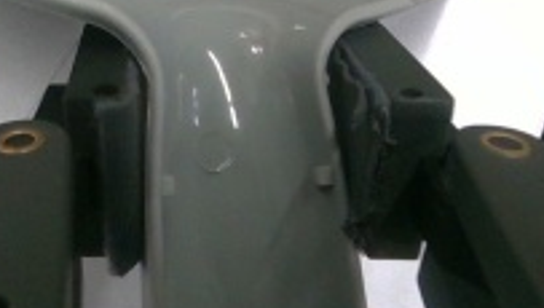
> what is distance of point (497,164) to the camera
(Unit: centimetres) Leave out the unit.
7.8
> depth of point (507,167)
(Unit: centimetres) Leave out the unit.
7.7
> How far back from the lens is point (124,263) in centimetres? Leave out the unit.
8.4
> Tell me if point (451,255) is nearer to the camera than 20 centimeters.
Yes.
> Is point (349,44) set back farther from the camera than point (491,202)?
Yes.
